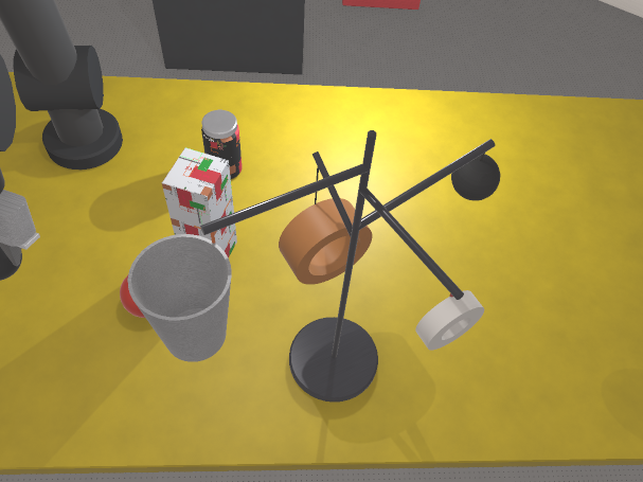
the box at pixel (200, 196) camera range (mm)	853
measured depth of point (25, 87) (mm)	991
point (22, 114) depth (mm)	1204
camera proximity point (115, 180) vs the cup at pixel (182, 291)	cup at pixel (182, 291)
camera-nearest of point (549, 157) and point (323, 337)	point (323, 337)
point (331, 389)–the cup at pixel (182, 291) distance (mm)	376
